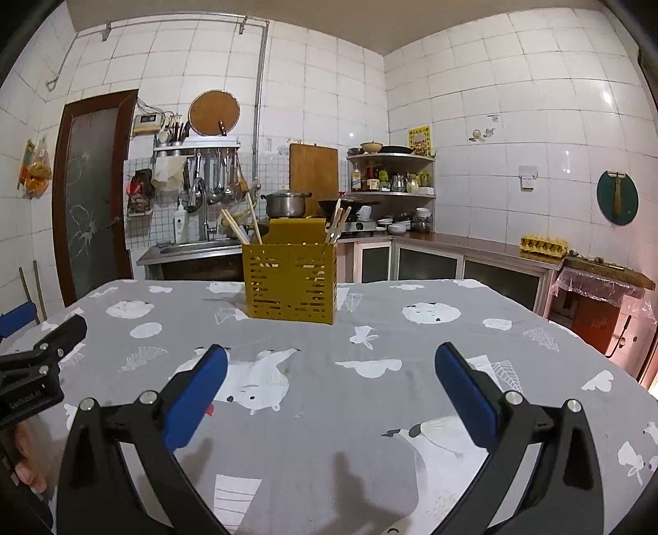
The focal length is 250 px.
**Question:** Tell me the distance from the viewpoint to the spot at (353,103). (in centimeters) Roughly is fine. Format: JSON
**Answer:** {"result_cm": 196}

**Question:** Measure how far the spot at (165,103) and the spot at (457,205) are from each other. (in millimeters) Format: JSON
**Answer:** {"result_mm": 2310}

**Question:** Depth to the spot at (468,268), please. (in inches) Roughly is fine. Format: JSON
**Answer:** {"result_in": 49}

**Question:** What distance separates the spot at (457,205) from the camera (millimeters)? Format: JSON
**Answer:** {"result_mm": 1794}

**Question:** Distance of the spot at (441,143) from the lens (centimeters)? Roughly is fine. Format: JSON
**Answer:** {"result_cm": 179}

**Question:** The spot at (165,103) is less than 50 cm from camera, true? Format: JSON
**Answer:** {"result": false}

